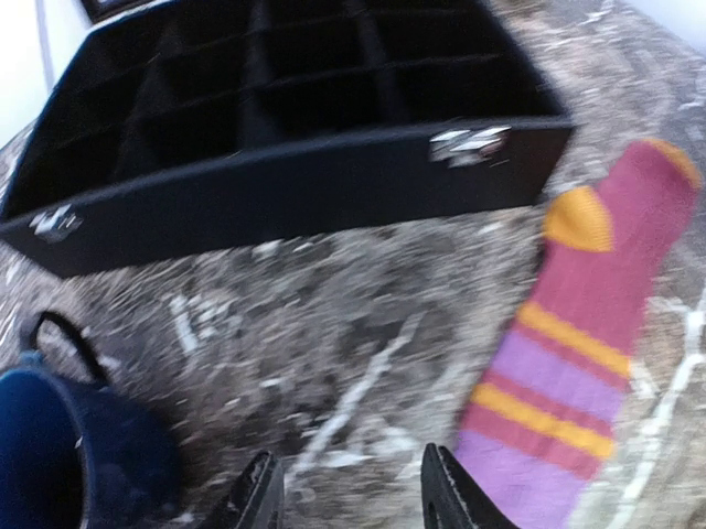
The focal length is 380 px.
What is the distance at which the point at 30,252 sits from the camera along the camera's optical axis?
19.3 centimetres

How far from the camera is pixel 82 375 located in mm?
203

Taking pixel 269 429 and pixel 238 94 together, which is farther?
pixel 238 94

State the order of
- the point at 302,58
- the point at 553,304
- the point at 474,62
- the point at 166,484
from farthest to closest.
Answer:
the point at 302,58 → the point at 474,62 → the point at 553,304 → the point at 166,484

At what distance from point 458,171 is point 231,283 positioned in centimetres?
14.3

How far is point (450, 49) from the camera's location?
10.05 inches

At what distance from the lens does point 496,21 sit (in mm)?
199

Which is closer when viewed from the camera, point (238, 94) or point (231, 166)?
point (231, 166)

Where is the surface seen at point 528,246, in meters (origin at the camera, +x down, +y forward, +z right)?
(-0.012, 0.211, 0.112)

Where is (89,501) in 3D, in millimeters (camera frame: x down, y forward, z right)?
(84, 96, -91)

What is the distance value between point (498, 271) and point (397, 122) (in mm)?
102

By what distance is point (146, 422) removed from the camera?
0.530 feet

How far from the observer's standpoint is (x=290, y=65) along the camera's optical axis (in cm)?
26.7

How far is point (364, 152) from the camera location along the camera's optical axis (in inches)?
6.49

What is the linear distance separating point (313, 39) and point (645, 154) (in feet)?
0.902

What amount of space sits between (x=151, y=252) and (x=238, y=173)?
0.320ft

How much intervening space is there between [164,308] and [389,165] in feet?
0.518

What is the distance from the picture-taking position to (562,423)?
16.4 cm

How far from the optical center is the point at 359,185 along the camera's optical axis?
0.614 feet

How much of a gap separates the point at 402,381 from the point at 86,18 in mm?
426

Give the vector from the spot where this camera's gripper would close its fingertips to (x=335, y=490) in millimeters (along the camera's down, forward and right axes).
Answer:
(60, 75, -6)

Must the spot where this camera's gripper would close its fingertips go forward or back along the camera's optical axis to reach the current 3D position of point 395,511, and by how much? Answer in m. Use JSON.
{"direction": "forward", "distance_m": 0.068}

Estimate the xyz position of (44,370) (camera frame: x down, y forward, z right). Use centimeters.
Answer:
(4.4, 11.9, -12.5)

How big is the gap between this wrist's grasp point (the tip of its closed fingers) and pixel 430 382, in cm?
10.4

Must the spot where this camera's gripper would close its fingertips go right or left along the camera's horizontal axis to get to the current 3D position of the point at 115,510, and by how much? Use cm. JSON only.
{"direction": "left", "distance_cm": 9.3}

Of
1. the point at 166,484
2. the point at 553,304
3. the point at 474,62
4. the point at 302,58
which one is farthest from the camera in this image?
the point at 302,58

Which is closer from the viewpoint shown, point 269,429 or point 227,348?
point 269,429
